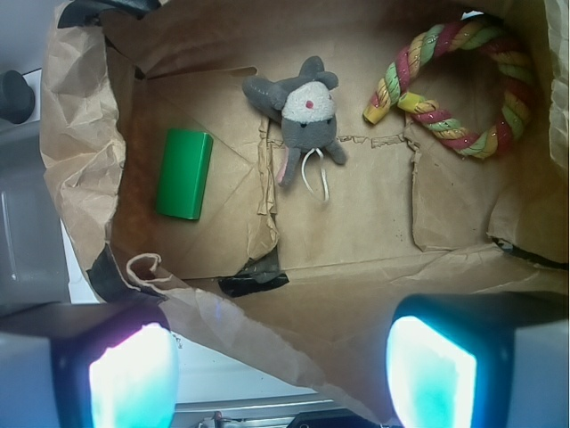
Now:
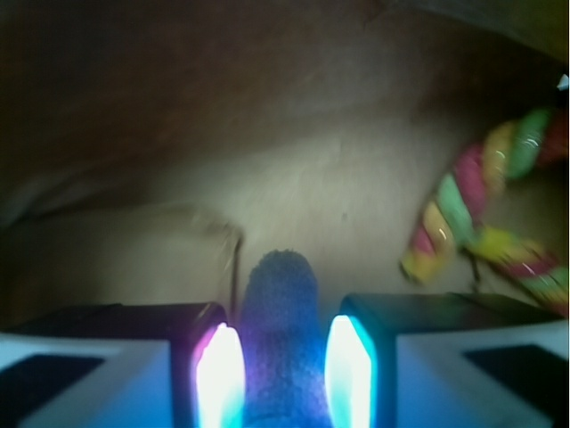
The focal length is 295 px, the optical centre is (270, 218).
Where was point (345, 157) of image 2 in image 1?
[330, 49]
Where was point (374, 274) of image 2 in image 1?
[343, 120]
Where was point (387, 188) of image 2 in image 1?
[354, 69]
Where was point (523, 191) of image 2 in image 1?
[436, 76]
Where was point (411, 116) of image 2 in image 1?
[371, 27]
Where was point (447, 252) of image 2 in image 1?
[386, 107]
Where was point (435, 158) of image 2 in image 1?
[384, 53]
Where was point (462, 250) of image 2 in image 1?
[396, 107]
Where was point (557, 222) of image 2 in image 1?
[457, 96]
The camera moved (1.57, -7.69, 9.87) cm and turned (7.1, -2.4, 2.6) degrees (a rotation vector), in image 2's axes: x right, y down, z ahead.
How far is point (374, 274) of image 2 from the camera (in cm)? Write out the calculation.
In image 1: (343, 120)
Lens distortion: small
With the camera's turn undone = (343, 120) rotated by (-7.1, 2.4, -2.6) degrees = (350, 155)
Parallax in y = 155 − 274 = -119 px
Pixels from centre = 155 − 218 = -63 px
Depth = (focal length × move down − pixels from centre × move ahead) / parallax = (295 × (-7.69) − (-63) × 9.87) / (-119) = (-2268.55 − (-621.81)) / (-119) = -1646.74 / (-119) = 13.8 cm
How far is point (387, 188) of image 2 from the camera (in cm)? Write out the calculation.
In image 1: (354, 69)
Lens distortion: small
With the camera's turn undone = (354, 69) rotated by (-7.1, 2.4, -2.6) degrees = (357, 107)
Parallax in y = 107 − 188 = -81 px
Pixels from centre = 107 − 218 = -111 px
Depth = (focal length × move down − pixels from centre × move ahead) / parallax = (295 × (-7.69) − (-111) × 9.87) / (-81) = (-2268.55 − (-1095.57)) / (-81) = -1172.98 / (-81) = 14.5 cm
